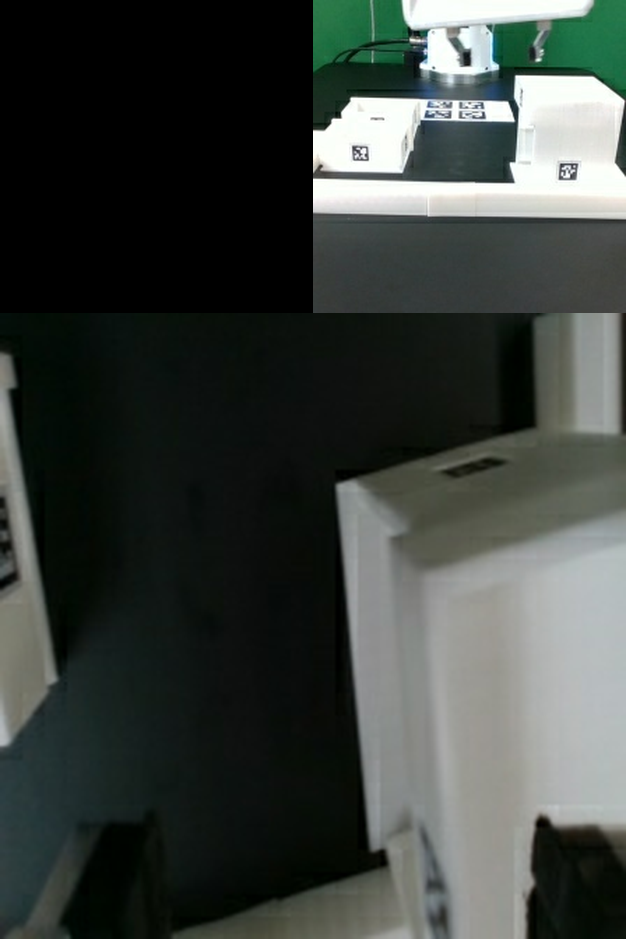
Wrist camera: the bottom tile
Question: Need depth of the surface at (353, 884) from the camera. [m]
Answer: Roughly 0.240 metres

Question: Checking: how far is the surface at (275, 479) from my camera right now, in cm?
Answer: Roughly 20.8 centimetres

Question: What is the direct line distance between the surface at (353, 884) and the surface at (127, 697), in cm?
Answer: Roughly 12.9 centimetres

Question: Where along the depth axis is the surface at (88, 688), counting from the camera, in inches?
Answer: Roughly 8.4 inches

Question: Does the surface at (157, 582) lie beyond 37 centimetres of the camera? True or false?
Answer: False

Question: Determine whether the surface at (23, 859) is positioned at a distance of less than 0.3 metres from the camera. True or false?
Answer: True

